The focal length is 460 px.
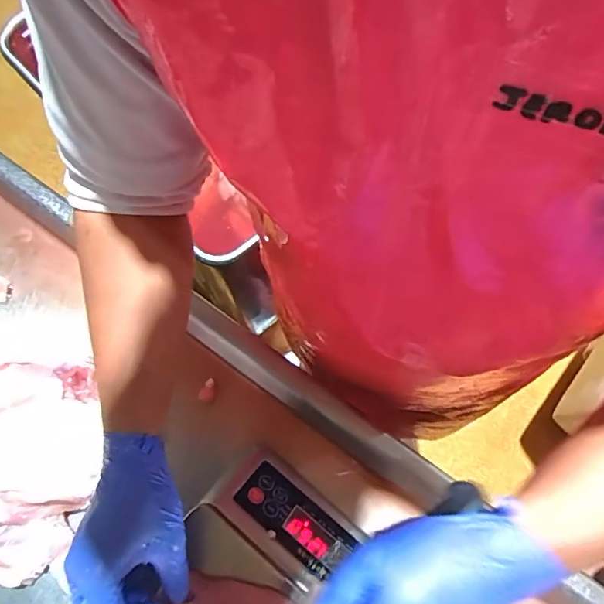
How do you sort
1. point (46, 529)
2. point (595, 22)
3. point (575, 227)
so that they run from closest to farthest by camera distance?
1. point (595, 22)
2. point (575, 227)
3. point (46, 529)

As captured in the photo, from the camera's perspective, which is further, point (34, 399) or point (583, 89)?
point (34, 399)

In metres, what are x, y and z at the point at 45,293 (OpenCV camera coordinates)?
(-0.326, -0.010, 0.572)

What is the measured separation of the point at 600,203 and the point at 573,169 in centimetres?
1.8

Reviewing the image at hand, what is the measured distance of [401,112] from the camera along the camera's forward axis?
0.565ft

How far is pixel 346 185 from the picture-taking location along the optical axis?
8.14 inches

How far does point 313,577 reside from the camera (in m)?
0.405

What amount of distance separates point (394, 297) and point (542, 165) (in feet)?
0.350

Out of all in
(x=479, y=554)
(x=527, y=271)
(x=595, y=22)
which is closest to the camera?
(x=595, y=22)

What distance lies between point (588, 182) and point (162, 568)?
354mm

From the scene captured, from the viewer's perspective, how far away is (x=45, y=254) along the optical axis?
1.913 ft

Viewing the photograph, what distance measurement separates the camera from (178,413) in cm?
57.6

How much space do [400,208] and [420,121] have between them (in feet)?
0.145

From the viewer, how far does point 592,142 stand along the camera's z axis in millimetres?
153

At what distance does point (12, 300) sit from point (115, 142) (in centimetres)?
37.0

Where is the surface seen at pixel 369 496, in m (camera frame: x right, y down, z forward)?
(0.074, 0.217, 0.504)

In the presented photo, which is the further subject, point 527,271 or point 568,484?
point 568,484

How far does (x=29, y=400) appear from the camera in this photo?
0.478 metres

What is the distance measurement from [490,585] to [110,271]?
326 mm

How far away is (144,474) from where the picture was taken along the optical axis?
33.2cm

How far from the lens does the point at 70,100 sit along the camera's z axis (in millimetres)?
282

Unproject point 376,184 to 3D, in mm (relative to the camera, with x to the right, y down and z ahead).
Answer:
(31, -50, 203)
